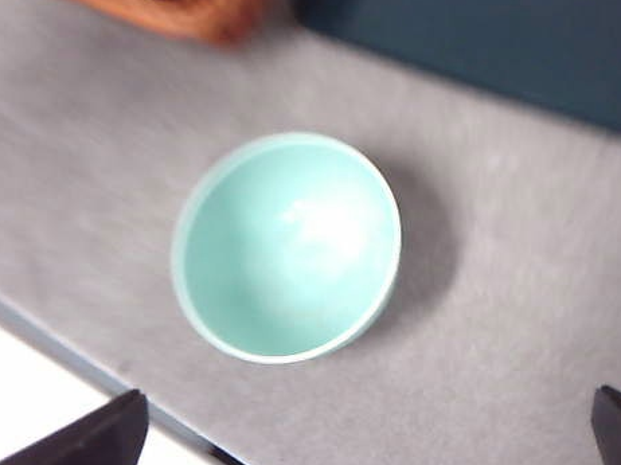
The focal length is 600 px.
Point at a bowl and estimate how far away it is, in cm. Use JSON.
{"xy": [286, 247], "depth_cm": 35.3}
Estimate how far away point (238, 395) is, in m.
0.345
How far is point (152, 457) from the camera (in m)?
0.348
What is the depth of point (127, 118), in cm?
42.2
